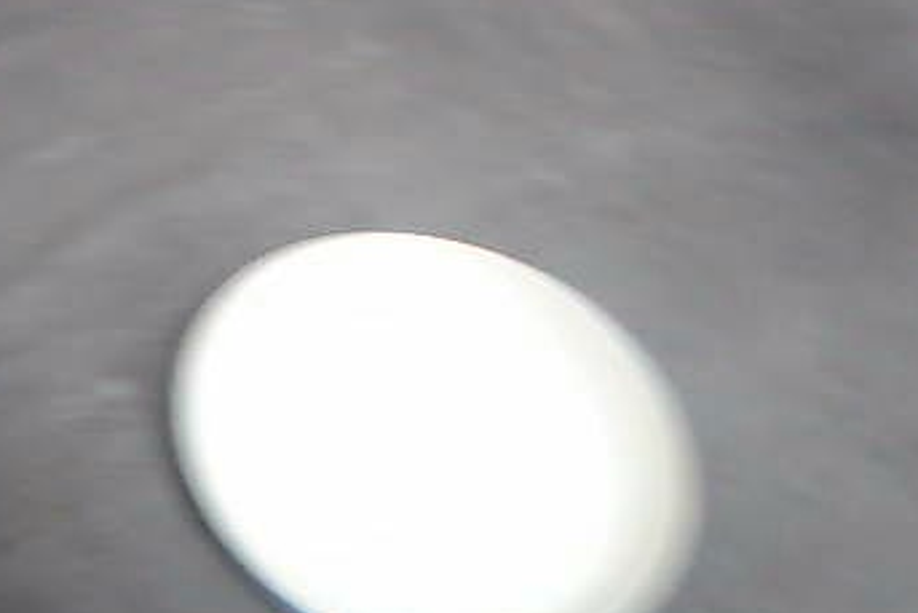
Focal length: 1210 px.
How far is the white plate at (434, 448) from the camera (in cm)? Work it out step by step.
True span ≈ 23.0 cm
Opposite edges: (174, 363), (691, 545)
Span in the image = √((691 - 174)² + (545 - 363)²) = 548 px
Depth = focal length · true span / span in the image = 1210 · 23.0 / 548 = 50.8 cm
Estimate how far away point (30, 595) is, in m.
0.46
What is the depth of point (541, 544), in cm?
48.3
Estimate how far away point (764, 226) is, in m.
0.60
